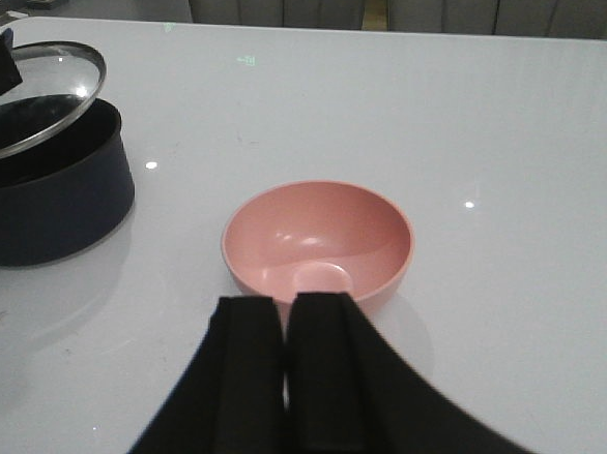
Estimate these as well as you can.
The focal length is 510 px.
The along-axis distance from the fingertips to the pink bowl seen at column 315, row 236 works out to 27.7 centimetres.
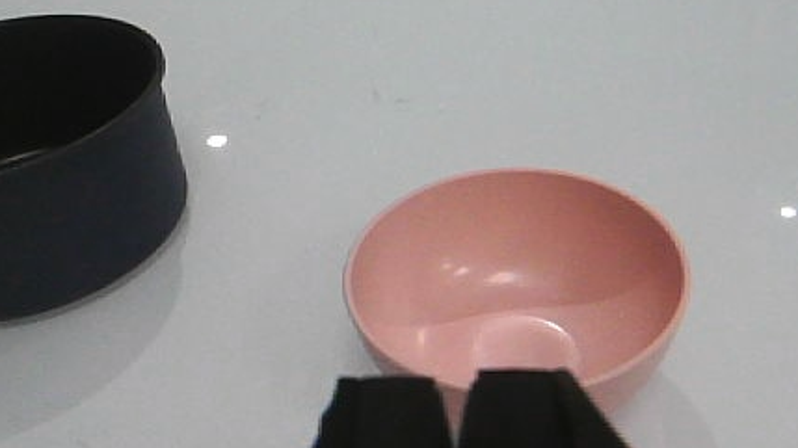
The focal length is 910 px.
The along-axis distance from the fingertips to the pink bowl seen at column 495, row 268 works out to 27.8 centimetres.
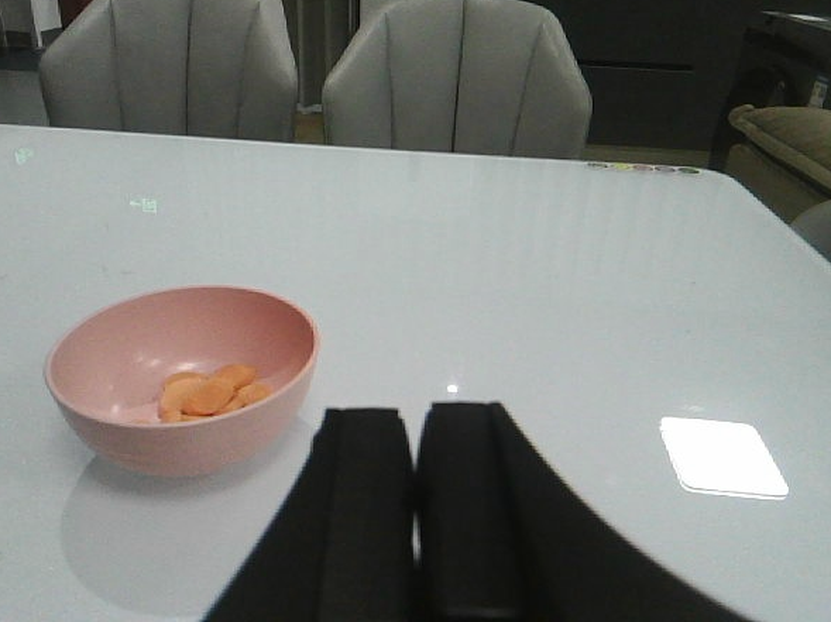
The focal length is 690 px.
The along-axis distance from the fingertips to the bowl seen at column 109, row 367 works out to 22.9 centimetres.
